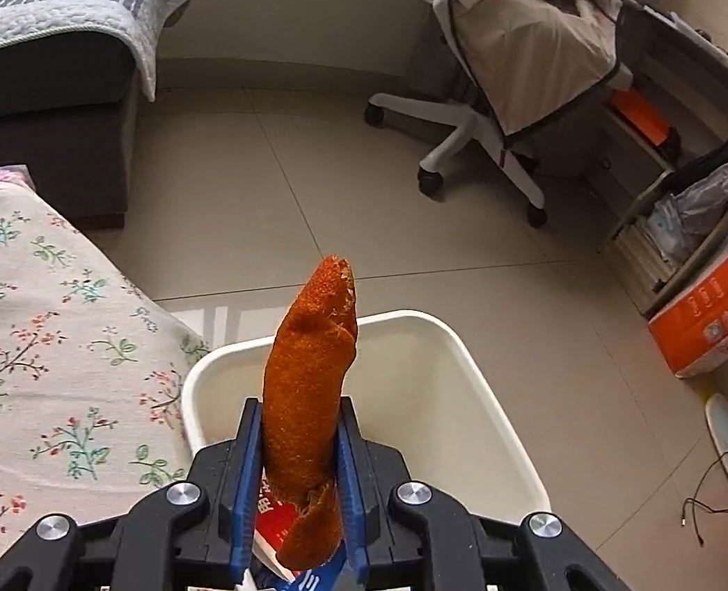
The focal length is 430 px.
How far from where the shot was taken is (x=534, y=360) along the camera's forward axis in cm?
76.6

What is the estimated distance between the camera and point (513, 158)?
1047mm

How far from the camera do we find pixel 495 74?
69.5 centimetres

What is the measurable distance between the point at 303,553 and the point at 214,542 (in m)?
0.048

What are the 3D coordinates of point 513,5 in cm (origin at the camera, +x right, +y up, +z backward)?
(29.9, 52.9, -62.9)

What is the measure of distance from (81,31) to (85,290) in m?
0.339

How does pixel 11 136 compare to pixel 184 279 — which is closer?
pixel 11 136

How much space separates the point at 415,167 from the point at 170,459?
38.30 inches

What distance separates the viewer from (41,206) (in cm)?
30.8

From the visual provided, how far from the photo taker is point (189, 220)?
2.307 feet

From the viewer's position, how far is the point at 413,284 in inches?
30.84

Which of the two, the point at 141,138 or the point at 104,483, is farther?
the point at 141,138

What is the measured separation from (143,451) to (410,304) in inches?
22.83

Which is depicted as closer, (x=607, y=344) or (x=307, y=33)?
(x=607, y=344)

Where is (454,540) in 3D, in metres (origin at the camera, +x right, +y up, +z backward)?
(0.017, -0.041, -0.063)

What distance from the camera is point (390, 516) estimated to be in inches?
2.89

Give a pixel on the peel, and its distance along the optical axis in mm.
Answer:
[310, 398], 101 mm

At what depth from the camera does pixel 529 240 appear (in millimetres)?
1032

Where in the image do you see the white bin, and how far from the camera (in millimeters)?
[474, 377], 330 millimeters
